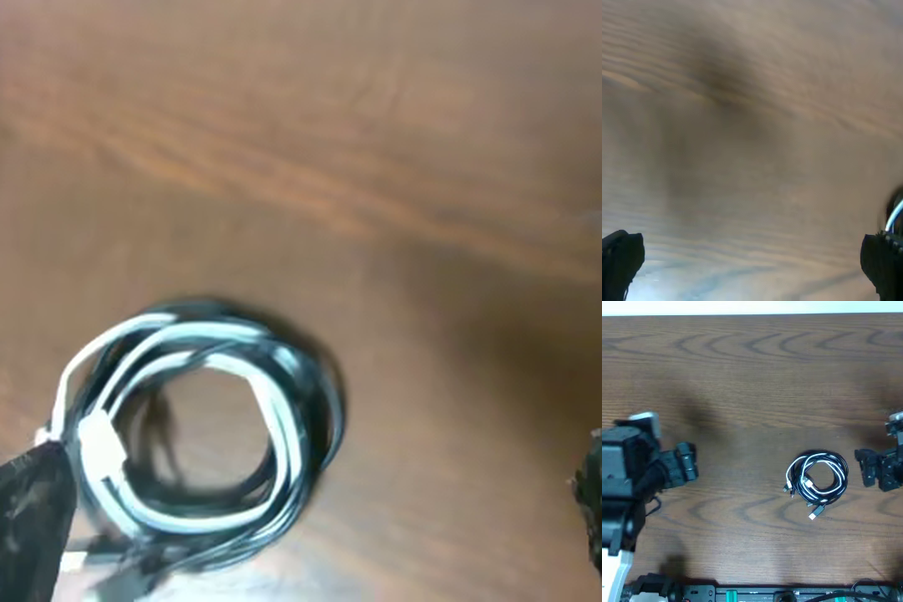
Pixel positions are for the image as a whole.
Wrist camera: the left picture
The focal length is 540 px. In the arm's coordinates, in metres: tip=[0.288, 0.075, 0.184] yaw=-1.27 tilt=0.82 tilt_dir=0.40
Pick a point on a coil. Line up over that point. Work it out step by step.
Coil: at (196, 437)
Going straight down, the gripper lands at: (357, 511)
Error right in the picture ≈ -0.086 m
Error up in the picture ≈ 0.037 m
Picture right, in the arm's axes = (cos(yaw), sin(yaw)) = (cos(-1.27), sin(-1.27)) = (0.296, -0.955)
Picture up, in the arm's axes = (-sin(yaw), cos(yaw)) = (0.955, 0.296)
Move = error right · picture right + error up · picture up = -0.086 · (0.296, -0.955) + 0.037 · (0.955, 0.296) = (0.010, 0.093) m
Goal = tip + move = (0.288, 0.075) + (0.010, 0.093) = (0.298, 0.168) m
Length of the move = √(0.010² + 0.093²) = 0.094 m
Lined up before the move (within 0.02 m)? 0.094 ≥ 0.02, so no
